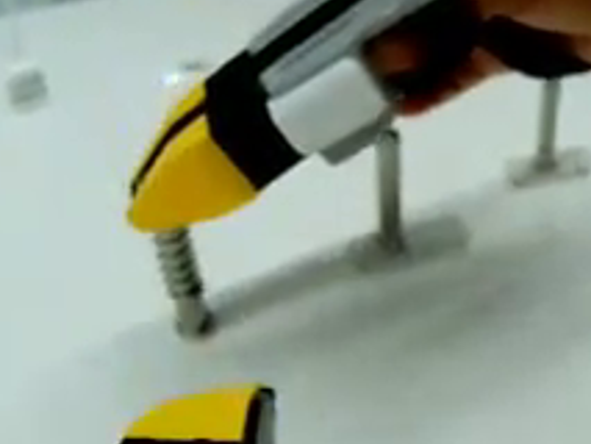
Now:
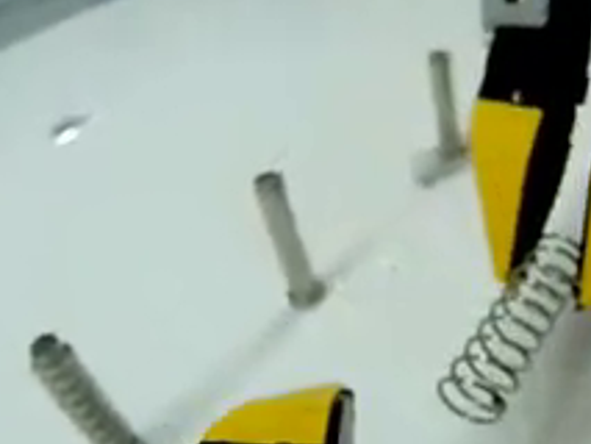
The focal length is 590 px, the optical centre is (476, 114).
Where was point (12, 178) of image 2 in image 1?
[137, 95]
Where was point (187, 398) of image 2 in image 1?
[263, 295]
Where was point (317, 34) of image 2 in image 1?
hidden
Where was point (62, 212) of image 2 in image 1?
hidden
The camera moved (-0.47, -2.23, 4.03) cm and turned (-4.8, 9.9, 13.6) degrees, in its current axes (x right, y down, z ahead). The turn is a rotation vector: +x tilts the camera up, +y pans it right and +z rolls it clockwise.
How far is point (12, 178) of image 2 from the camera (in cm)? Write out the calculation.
In image 1: (137, 95)
Lens distortion: too large to triangulate
Estimated depth: about 34.1 cm
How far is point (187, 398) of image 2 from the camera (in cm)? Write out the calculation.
In image 1: (263, 295)
Lens distortion: too large to triangulate
Estimated depth: about 18.0 cm
